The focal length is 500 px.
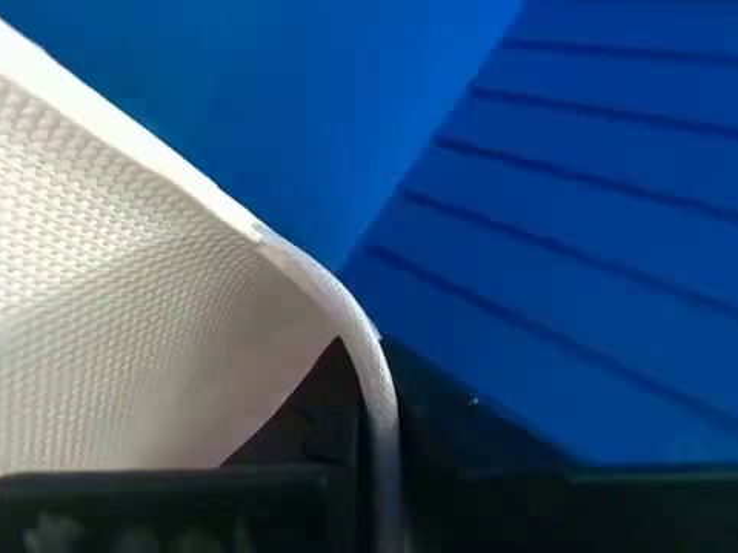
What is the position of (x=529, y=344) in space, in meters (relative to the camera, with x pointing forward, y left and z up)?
(0.166, -0.052, -0.022)

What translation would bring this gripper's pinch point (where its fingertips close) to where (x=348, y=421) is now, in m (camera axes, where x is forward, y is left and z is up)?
(-0.042, 0.005, -0.002)

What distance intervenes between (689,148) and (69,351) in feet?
0.63

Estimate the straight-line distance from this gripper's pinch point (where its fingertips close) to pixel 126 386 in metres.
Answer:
0.06

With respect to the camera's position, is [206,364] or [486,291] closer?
[206,364]

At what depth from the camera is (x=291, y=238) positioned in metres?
0.18

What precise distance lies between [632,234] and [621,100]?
0.178 ft

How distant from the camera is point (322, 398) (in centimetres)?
7.4

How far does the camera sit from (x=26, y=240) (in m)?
0.09

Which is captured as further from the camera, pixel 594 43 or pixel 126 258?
pixel 594 43

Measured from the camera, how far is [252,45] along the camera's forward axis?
147mm

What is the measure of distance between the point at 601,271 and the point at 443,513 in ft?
0.40

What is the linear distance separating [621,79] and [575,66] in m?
0.02

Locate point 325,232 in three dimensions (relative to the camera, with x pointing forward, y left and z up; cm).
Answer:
(19.4, 1.7, 1.7)

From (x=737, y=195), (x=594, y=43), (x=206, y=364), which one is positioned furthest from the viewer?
(x=594, y=43)

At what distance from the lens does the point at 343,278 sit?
20.6 centimetres

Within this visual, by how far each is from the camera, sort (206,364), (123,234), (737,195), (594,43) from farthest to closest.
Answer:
1. (594,43)
2. (737,195)
3. (206,364)
4. (123,234)

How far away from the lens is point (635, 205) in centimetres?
17.0

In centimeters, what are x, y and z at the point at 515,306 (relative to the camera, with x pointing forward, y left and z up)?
(17.3, -4.9, -1.0)

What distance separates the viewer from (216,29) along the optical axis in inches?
5.43

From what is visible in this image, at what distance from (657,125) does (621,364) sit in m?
0.09

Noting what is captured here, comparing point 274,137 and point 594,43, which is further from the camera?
point 594,43

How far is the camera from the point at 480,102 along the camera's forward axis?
213 mm

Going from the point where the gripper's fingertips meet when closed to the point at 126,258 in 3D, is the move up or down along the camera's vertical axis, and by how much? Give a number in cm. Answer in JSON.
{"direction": "up", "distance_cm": 2.2}

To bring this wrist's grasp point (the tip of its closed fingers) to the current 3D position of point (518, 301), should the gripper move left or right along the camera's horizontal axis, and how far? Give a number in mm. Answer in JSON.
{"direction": "right", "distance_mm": 48}

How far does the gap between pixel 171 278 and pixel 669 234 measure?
0.15 meters

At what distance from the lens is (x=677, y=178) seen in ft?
0.55
